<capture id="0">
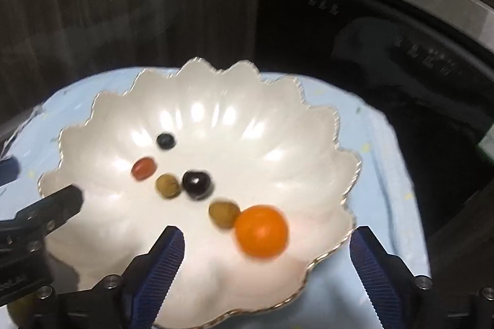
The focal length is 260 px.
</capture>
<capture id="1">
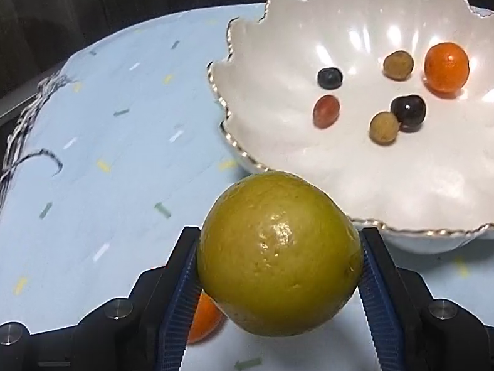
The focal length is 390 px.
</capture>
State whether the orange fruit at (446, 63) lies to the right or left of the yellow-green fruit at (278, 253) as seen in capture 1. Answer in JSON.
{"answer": "right"}
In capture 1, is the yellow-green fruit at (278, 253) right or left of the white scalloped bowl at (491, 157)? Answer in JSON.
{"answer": "left"}
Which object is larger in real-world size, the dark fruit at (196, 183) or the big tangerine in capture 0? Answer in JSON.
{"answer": "big tangerine"}
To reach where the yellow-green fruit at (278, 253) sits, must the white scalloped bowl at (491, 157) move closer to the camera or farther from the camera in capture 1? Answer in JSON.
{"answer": "closer"}
